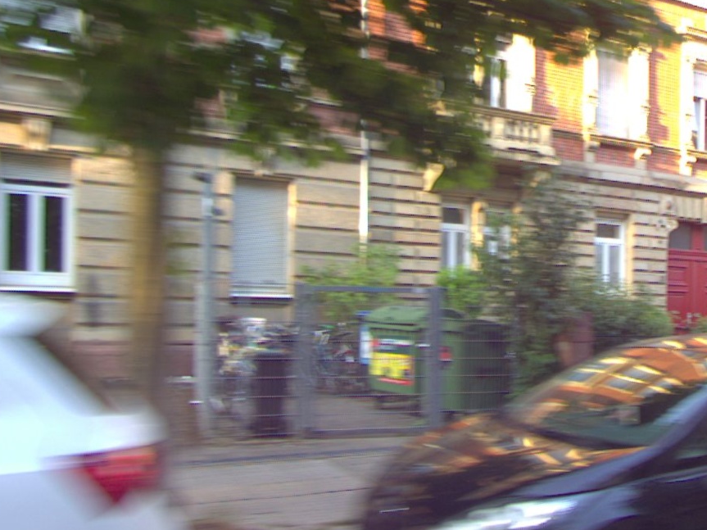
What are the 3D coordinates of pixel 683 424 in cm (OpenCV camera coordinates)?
(147, 69, 340)

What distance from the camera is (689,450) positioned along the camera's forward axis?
359 cm

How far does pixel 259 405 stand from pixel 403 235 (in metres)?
7.67

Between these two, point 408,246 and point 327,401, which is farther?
point 408,246

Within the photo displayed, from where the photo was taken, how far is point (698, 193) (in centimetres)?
1922

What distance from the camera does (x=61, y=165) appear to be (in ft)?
47.0

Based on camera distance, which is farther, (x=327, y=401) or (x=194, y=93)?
(x=327, y=401)

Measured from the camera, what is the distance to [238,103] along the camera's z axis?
7043 millimetres

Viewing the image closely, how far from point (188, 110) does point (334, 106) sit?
118cm

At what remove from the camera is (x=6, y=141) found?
45.5ft

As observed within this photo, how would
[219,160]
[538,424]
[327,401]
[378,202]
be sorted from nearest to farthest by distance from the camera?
[538,424]
[327,401]
[219,160]
[378,202]

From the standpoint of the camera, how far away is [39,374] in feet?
9.11

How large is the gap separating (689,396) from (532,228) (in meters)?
5.98

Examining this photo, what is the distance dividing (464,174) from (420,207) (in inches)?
383

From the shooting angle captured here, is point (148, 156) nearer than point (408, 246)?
Yes

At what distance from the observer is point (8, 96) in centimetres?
1376

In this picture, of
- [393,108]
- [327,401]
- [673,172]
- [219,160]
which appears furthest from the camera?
[673,172]

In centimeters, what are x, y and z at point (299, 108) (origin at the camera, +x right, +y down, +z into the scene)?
(-41, -122, 685)

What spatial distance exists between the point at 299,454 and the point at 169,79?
4700 millimetres

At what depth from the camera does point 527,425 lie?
3.90 metres

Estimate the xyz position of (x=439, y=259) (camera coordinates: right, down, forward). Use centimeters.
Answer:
(184, -13, 1714)

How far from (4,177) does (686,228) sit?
15.2 meters

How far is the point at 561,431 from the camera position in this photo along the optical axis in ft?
12.3
